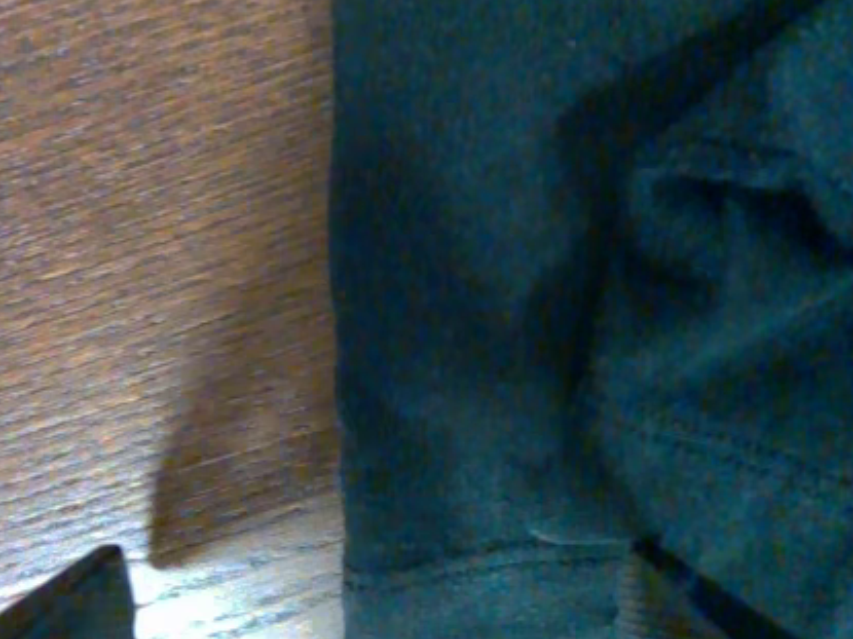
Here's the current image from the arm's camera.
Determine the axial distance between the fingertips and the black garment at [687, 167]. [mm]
13 mm
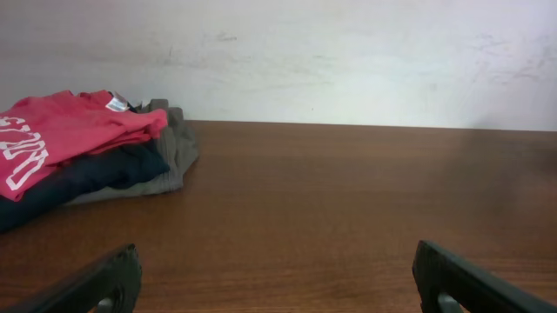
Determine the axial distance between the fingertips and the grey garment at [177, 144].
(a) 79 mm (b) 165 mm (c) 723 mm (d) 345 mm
(d) 345 mm
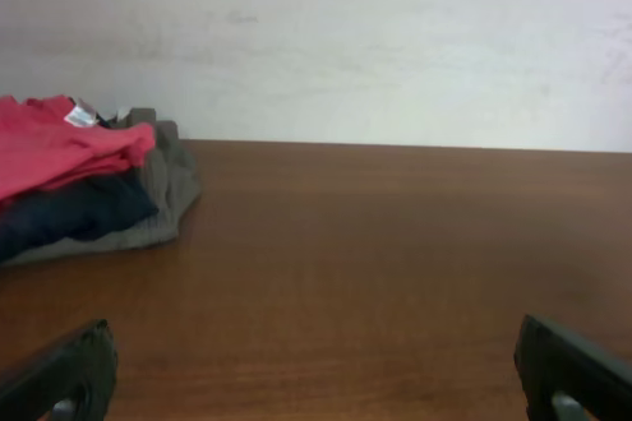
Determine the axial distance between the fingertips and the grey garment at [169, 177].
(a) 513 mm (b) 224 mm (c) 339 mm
(c) 339 mm
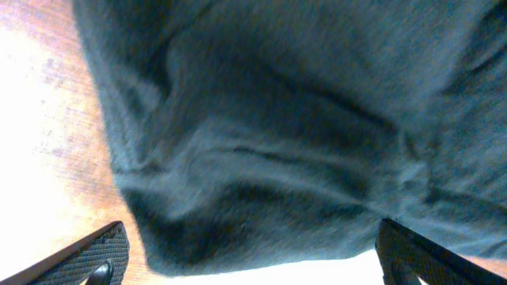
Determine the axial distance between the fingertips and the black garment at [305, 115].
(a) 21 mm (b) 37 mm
(a) 21 mm
